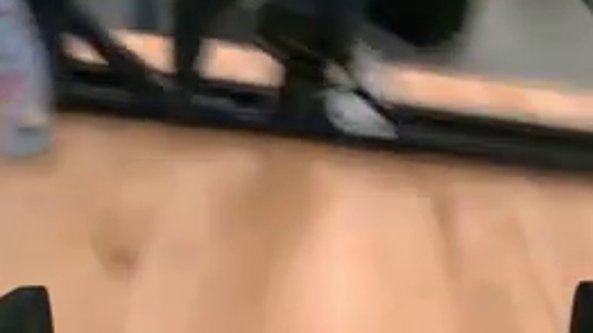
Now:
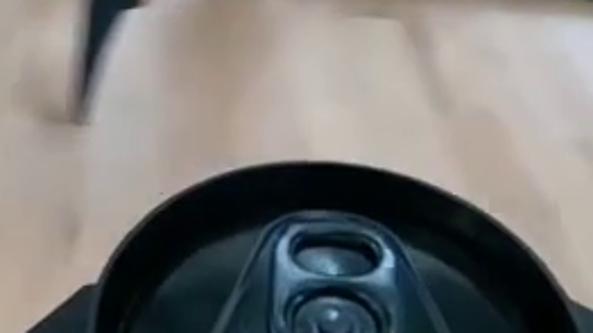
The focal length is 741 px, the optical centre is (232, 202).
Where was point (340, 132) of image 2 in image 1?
[356, 291]
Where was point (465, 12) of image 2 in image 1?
[495, 193]
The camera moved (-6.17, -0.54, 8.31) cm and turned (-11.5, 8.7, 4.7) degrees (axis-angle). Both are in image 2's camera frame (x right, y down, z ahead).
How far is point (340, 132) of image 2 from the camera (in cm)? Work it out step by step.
Same point in image 1: (356, 291)
Lens distortion: small
Without the rotation = (356, 291) rotated by (11.5, -8.7, -4.7) degrees = (243, 136)
Parallax in x = 243 - 340 = -97 px
Pixels from centre = 243 - 232 = 11 px
Depth = (focal length × move right - pixels from centre × move ahead) / parallax = (741 × (-6.17) - 11 × 8.31) / (-97) = (-4571.97 - 91.41) / (-97) = -4663.38 / (-97) = 48.1 cm
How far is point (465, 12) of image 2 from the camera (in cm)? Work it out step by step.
Same point in image 1: (495, 193)
Lens distortion: small
Without the rotation = (495, 193) rotated by (11.5, -8.7, -4.7) degrees = (371, 28)
Parallax in x = 371 - 465 = -94 px
Pixels from centre = 371 - 232 = 139 px
Depth = (focal length × move right - pixels from centre × move ahead) / parallax = (741 × (-6.17) - 139 × 8.31) / (-94) = (-4571.97 - 1155.09) / (-94) = -5727.06 / (-94) = 60.9 cm
